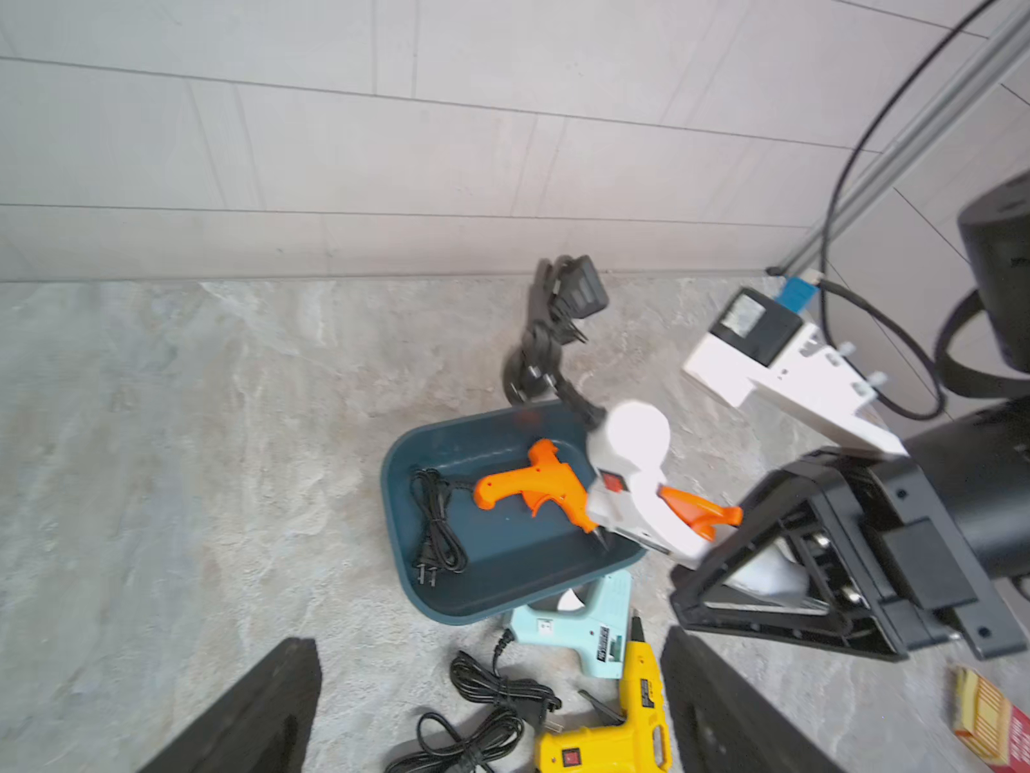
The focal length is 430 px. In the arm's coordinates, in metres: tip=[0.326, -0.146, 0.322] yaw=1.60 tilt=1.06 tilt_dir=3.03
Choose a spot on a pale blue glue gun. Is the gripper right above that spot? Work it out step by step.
Pale blue glue gun: pixel (591, 629)
Spot straight below the gripper: (406, 690)
Offset right in the image ≈ 0.156 m
Offset up in the image ≈ 0.042 m
Image right, in the arm's axes = (cos(yaw), sin(yaw)) = (cos(1.60), sin(1.60)) = (-0.029, 1.000)
Image up, in the arm's axes = (-sin(yaw), cos(yaw)) = (-1.000, -0.029)
Move = offset right × image right + offset up × image up = 0.156 × (-0.029, 1.000) + 0.042 × (-1.000, -0.029) = (-0.047, 0.155) m
Target = tip + move = (0.326, -0.146) + (-0.047, 0.155) = (0.279, 0.009) m
Length of the move = √((-0.047)² + 0.155²) = 0.162 m
Lined up (within 0.02 m)? 0.162 ≥ 0.02, so no
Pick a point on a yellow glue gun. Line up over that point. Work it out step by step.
Yellow glue gun: pixel (629, 747)
Spot straight below the gripper: (406, 690)
Offset right in the image ≈ 0.181 m
Offset up in the image ≈ -0.037 m
Image right, in the arm's axes = (cos(yaw), sin(yaw)) = (cos(1.60), sin(1.60)) = (-0.029, 1.000)
Image up, in the arm's axes = (-sin(yaw), cos(yaw)) = (-1.000, -0.029)
Move = offset right × image right + offset up × image up = 0.181 × (-0.029, 1.000) + (-0.037) × (-1.000, -0.029) = (0.032, 0.182) m
Target = tip + move = (0.326, -0.146) + (0.032, 0.182) = (0.358, 0.036) m
Length of the move = √(0.032² + 0.182²) = 0.185 m
Lined up to begin with (within 0.02 m)? 0.185 ≥ 0.02, so no
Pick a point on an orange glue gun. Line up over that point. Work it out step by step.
Orange glue gun: pixel (543, 481)
Spot straight below the gripper: (406, 690)
Offset right in the image ≈ 0.120 m
Offset up in the image ≈ 0.170 m
Image right, in the arm's axes = (cos(yaw), sin(yaw)) = (cos(1.60), sin(1.60)) = (-0.029, 1.000)
Image up, in the arm's axes = (-sin(yaw), cos(yaw)) = (-1.000, -0.029)
Move = offset right × image right + offset up × image up = 0.120 × (-0.029, 1.000) + 0.170 × (-1.000, -0.029) = (-0.173, 0.115) m
Target = tip + move = (0.326, -0.146) + (-0.173, 0.115) = (0.153, -0.031) m
Length of the move = √((-0.173)² + 0.115²) = 0.208 m
Lined up to begin with (within 0.02 m)? 0.208 ≥ 0.02, so no
